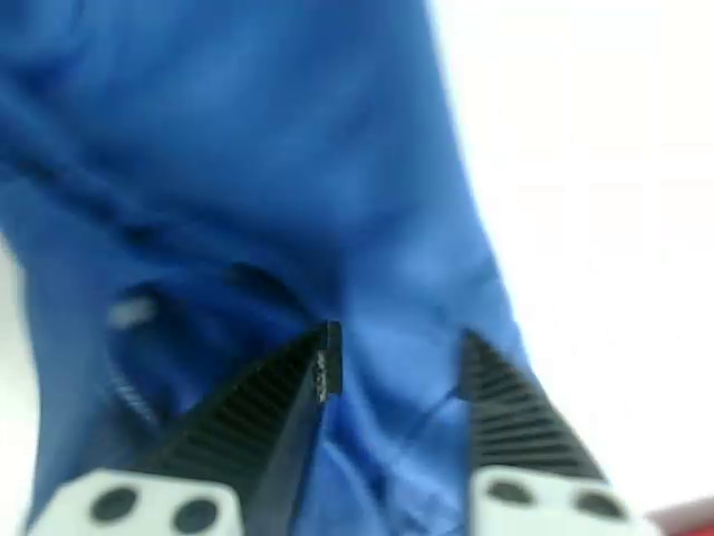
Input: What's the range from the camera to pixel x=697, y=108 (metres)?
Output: 0.135 m
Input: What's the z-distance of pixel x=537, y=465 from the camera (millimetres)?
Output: 82 mm
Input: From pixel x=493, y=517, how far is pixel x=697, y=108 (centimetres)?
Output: 12.3 cm
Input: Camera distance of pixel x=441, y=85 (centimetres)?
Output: 12.5 cm
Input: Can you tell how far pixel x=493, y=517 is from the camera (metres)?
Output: 0.069 m
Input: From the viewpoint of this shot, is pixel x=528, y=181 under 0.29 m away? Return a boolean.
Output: true
